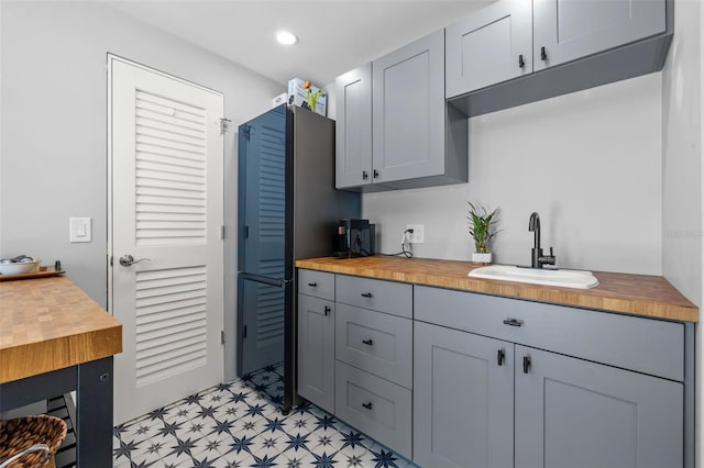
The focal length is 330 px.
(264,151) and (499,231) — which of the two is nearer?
(499,231)

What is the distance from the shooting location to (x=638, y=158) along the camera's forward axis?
147 centimetres

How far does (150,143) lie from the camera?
79.4 inches

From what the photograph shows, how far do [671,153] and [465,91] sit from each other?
2.80 feet

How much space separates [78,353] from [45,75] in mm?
1761

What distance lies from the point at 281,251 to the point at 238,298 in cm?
68

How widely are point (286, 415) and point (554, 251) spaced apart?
1803mm

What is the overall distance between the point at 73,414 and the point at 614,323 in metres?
1.83

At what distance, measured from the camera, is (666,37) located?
1.17m

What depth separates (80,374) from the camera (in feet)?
2.21

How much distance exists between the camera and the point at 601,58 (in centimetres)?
132

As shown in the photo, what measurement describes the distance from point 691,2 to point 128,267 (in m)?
2.63

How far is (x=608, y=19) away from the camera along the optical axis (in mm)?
1238

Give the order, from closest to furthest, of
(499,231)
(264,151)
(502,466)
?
(502,466)
(499,231)
(264,151)

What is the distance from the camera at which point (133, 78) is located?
193 cm

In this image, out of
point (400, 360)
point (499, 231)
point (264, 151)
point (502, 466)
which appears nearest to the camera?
point (502, 466)

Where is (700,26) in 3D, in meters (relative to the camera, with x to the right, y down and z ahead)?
(0.86, -0.51, 0.81)

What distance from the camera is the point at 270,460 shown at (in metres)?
1.61

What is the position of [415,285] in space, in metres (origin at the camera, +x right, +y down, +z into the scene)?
(0.29, 0.23, 1.48)

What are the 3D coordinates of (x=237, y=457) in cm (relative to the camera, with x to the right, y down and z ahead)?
(-58, 113, 164)

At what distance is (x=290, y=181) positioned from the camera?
6.58 ft

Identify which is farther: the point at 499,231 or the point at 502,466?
the point at 499,231

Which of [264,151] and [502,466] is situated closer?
[502,466]
